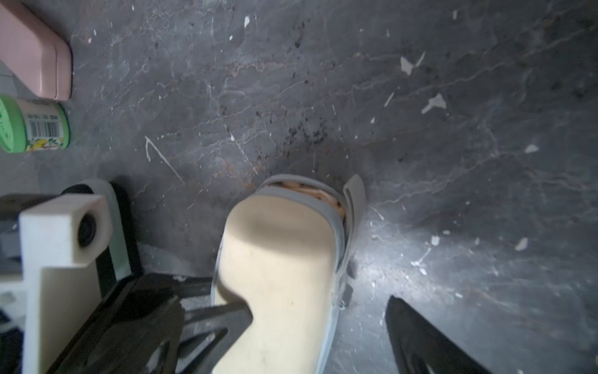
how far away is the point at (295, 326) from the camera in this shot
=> Around 0.124 metres.
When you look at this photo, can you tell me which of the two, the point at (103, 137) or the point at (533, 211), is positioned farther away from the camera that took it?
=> The point at (103, 137).
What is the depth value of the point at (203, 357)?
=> Around 0.124 metres.
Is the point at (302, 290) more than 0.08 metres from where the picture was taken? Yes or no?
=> Yes.
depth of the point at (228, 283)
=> Around 0.137 metres.
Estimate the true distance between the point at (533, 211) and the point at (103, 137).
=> Around 0.387 metres.
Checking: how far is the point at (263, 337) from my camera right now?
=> Around 0.133 metres.
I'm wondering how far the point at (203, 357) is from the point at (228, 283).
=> Around 0.039 metres.
